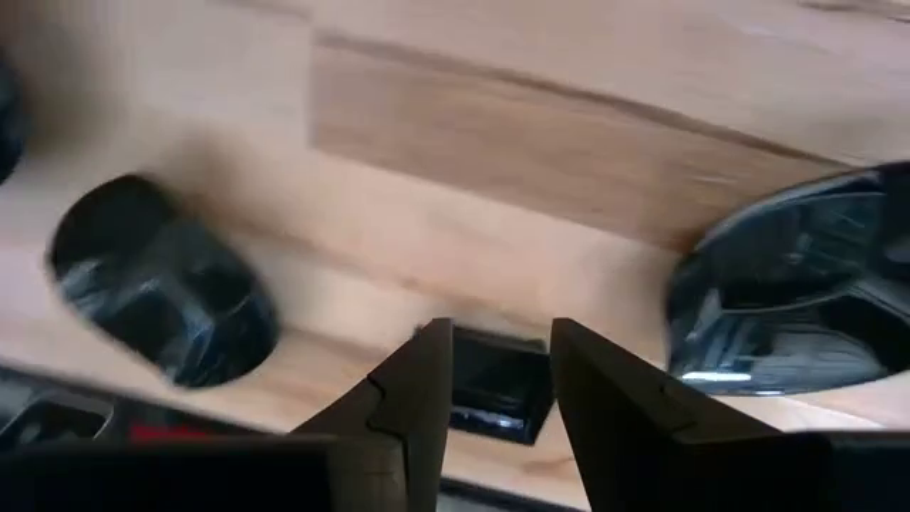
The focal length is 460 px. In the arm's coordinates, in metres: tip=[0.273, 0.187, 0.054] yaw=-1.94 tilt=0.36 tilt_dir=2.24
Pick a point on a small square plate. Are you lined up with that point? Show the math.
Small square plate: at (495, 383)
Spot straight below the gripper: (530, 201)
Error right in the image ~ -0.006 m
Error up in the image ~ -0.086 m
Image right, in the arm's axes = (cos(yaw), sin(yaw)) = (cos(-1.94), sin(-1.94)) = (-0.361, -0.933)
Image up, in the arm's axes = (-sin(yaw), cos(yaw)) = (0.933, -0.361)
Move = error right * image right + error up * image up = -0.006 * (-0.361, -0.933) + (-0.086) * (0.933, -0.361) = (-0.078, 0.037) m
New position = tip + move = (0.273, 0.187) + (-0.078, 0.037) = (0.195, 0.224) m
Length of the move = sqrt((-0.078)**2 + 0.037**2) = 0.086 m
Lined up (within 0.02 m)? 0.086 >= 0.02, so no
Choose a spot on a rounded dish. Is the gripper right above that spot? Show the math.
Rounded dish: at (168, 297)
Spot straight below the gripper: (530, 201)
Error right in the image ~ -0.128 m
Error up in the image ~ -0.036 m
Image right, in the arm's axes = (cos(yaw), sin(yaw)) = (cos(-1.94), sin(-1.94)) = (-0.361, -0.933)
Image up, in the arm's axes = (-sin(yaw), cos(yaw)) = (0.933, -0.361)
Move = error right * image right + error up * image up = -0.128 * (-0.361, -0.933) + (-0.036) * (0.933, -0.361) = (0.013, 0.132) m
New position = tip + move = (0.273, 0.187) + (0.013, 0.132) = (0.286, 0.319) m
Length of the move = sqrt(0.013**2 + 0.132**2) = 0.133 m
Lined up (within 0.02 m)? 0.133 >= 0.02, so no
